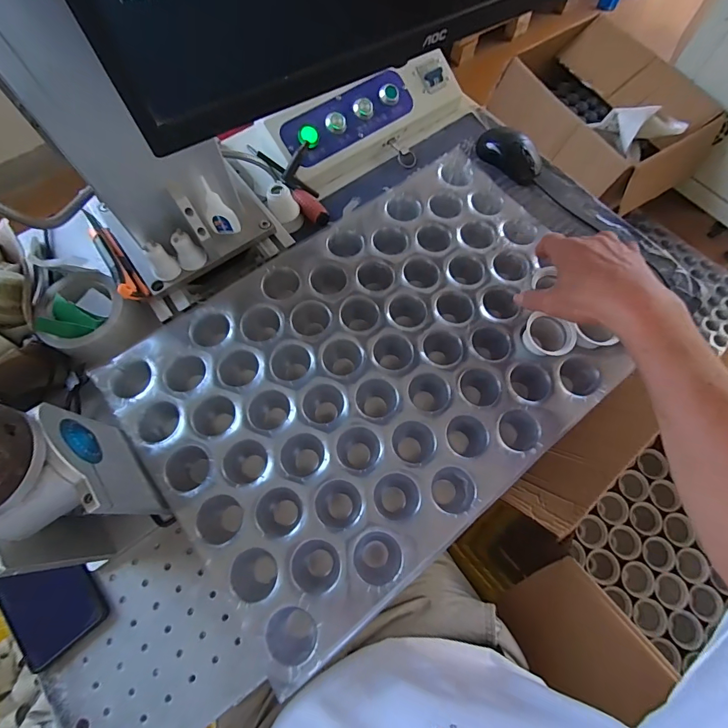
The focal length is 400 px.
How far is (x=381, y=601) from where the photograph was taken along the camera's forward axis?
35.5 cm

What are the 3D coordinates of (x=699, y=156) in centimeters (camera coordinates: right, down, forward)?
(116.8, -72.3, 138.1)

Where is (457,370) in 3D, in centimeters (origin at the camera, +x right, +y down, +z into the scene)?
(10.4, 0.8, 44.0)

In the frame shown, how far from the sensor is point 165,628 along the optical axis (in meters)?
0.388

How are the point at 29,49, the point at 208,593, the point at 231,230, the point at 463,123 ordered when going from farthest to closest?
1. the point at 463,123
2. the point at 231,230
3. the point at 208,593
4. the point at 29,49

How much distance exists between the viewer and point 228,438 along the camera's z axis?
0.400 m

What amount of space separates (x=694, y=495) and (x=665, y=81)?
5.569 ft

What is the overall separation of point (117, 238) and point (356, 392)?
370 millimetres

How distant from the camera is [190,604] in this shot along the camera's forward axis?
1.305 ft

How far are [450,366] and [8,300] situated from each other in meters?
0.518

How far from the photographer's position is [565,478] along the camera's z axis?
577 millimetres

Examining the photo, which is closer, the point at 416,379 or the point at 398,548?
the point at 398,548

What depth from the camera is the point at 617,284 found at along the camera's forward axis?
315 mm

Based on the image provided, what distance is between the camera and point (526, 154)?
23.26 inches

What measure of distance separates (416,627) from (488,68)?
8.203 ft

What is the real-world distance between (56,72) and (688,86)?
1.853m

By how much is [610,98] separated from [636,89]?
0.079 meters

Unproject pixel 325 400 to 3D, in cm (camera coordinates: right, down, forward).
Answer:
(-4.3, 4.1, 45.1)

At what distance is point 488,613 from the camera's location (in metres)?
0.482

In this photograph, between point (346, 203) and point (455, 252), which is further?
point (346, 203)

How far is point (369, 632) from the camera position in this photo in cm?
48.0

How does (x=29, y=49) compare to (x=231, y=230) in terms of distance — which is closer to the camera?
(x=29, y=49)

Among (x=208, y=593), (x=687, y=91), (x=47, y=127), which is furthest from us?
(x=687, y=91)
